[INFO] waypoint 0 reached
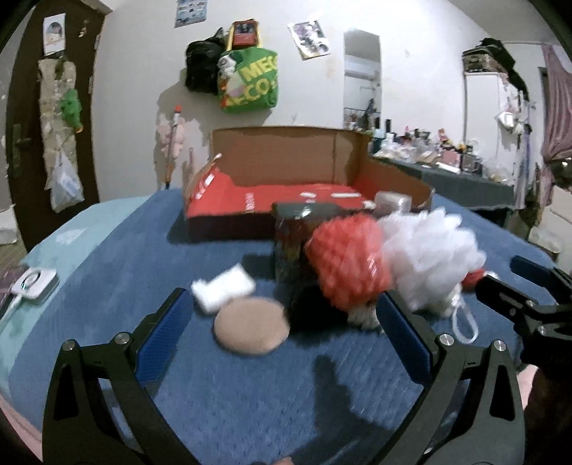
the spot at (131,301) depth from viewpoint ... 16 centimeters
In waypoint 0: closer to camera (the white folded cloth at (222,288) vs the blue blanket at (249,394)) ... The blue blanket
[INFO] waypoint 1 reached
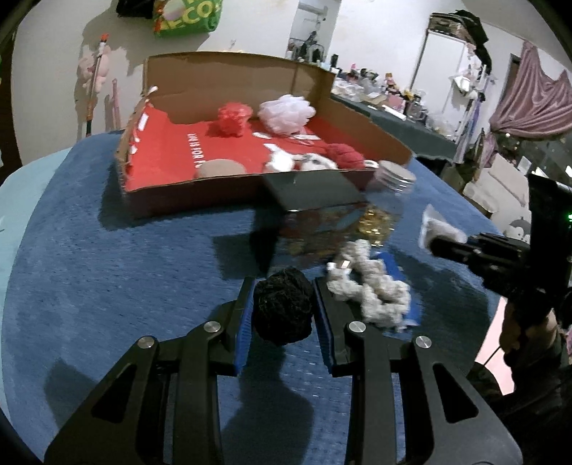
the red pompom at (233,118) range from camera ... 29 centimeters
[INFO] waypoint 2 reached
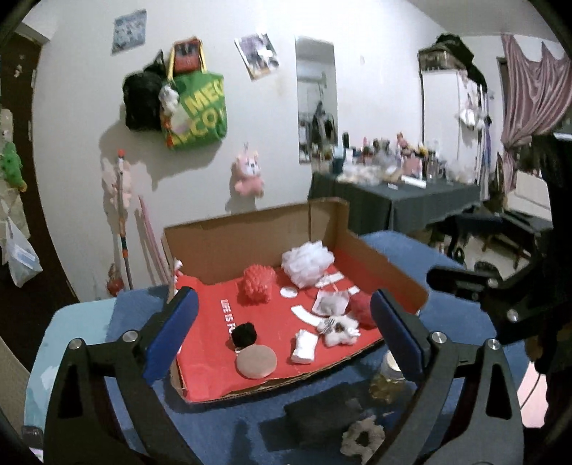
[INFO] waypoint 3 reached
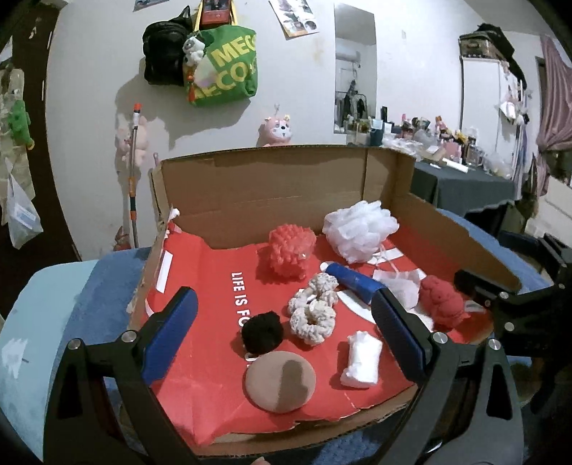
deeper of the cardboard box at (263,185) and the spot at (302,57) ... The spot at (302,57)
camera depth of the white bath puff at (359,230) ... 26 centimeters
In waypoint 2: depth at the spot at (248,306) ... 37 centimeters
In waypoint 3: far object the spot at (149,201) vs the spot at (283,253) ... The spot at (149,201)
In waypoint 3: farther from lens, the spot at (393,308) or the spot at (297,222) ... The spot at (297,222)
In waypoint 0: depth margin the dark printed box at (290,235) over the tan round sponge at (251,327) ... 5 centimeters
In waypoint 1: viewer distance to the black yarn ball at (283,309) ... 10 centimeters
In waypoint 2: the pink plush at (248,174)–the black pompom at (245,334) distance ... 99 centimeters
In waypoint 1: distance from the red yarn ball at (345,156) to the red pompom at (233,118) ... 17 centimeters
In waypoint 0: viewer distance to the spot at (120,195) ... 122 centimeters
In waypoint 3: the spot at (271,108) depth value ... 100 centimeters
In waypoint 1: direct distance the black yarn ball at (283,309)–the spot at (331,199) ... 7 centimeters
